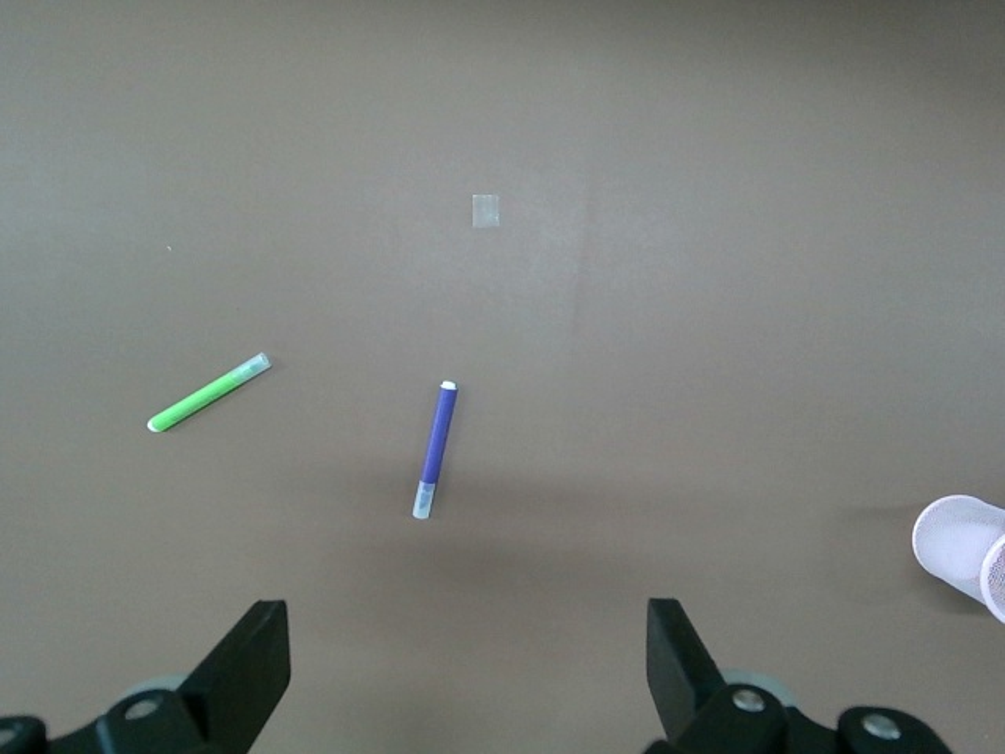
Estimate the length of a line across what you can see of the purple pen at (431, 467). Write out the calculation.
True size: about 13.4 cm
Opposite edges: (420, 519), (450, 382)
Apparent size = sqrt((450 - 420)^2 + (519 - 382)^2) = 140 px
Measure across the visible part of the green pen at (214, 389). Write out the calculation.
True size: about 13.5 cm
Opposite edges: (149, 429), (267, 358)
Apparent size = sqrt((267 - 149)^2 + (429 - 358)^2) = 138 px
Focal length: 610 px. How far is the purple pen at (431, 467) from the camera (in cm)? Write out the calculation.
Depth = focal length * true size / apparent size = 610 * 13.4 / 140 = 58.4 cm
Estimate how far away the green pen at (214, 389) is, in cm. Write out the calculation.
Depth = focal length * true size / apparent size = 610 * 13.5 / 138 = 59.7 cm
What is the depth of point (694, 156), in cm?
54.9
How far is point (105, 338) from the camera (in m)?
0.583
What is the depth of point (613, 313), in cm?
56.2
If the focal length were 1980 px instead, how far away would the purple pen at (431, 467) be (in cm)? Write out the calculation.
Depth = focal length * true size / apparent size = 1980 * 13.4 / 140 = 189.5 cm
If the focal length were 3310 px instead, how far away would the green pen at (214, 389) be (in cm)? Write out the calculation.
Depth = focal length * true size / apparent size = 3310 * 13.5 / 138 = 323.8 cm
